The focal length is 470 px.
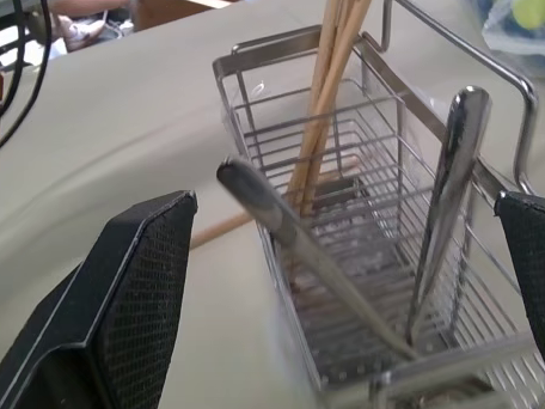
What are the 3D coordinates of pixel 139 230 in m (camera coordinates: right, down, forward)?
(-0.020, 0.004, 0.073)

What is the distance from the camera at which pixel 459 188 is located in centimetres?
16.0

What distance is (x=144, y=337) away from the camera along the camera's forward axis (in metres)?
0.070

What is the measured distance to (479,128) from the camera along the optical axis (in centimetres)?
15.3

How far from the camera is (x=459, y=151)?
0.154m

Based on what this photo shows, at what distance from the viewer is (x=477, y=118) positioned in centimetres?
15.1

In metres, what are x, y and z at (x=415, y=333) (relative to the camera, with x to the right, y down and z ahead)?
(0.055, 0.050, 0.186)

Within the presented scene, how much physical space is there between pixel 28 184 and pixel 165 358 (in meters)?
0.410

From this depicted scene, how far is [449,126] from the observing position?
0.503 ft

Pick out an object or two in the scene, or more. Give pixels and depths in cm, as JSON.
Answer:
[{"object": "spoon", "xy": [448, 206], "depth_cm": 16.3}]

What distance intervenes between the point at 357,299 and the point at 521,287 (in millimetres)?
74

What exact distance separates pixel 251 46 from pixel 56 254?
228 millimetres

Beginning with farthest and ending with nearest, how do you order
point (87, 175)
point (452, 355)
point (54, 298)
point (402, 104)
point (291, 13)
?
point (291, 13), point (87, 175), point (402, 104), point (452, 355), point (54, 298)

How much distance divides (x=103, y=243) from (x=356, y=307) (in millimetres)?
110

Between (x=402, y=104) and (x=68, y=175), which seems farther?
(x=68, y=175)

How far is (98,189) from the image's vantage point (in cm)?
41.3

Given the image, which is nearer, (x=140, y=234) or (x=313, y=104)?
(x=140, y=234)

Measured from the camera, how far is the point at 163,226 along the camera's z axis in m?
0.080
